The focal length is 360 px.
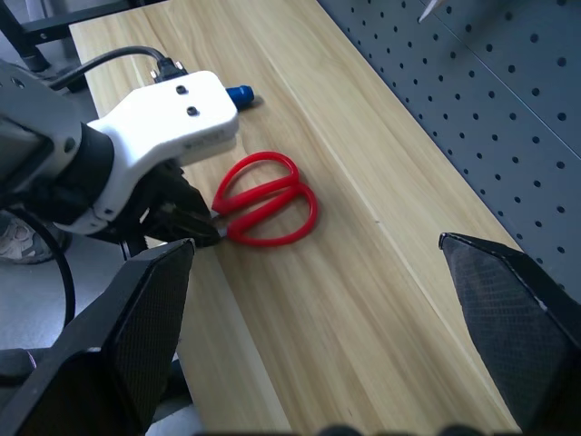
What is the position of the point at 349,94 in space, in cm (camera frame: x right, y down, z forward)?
(6.8, -13.2, 37.9)

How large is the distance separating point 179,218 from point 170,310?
152mm

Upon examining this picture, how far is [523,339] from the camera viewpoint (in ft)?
0.225

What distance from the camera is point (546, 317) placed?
0.207 feet

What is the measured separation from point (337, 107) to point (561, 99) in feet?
0.633

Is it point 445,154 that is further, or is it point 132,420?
point 445,154

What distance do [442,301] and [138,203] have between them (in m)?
0.236

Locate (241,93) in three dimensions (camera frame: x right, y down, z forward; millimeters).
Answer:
(-44, -124, 355)

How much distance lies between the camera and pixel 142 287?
7.2 cm

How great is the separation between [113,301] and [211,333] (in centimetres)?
20.7

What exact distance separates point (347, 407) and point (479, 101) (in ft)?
0.839

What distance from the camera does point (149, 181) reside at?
0.198 meters

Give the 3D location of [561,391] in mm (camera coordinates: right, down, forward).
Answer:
(48, 30, 61)

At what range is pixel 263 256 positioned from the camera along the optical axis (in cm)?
29.2

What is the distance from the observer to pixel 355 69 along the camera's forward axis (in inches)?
15.61

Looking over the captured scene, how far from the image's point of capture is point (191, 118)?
0.190 m

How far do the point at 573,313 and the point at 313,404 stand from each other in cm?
21.7

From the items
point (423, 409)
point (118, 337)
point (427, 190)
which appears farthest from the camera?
point (427, 190)

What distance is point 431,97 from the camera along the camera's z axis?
1.109ft

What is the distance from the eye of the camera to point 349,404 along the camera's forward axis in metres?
0.248

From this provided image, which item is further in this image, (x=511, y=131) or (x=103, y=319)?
(x=511, y=131)

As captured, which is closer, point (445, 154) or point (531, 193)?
point (531, 193)

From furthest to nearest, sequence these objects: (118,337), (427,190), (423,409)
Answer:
(427,190), (423,409), (118,337)
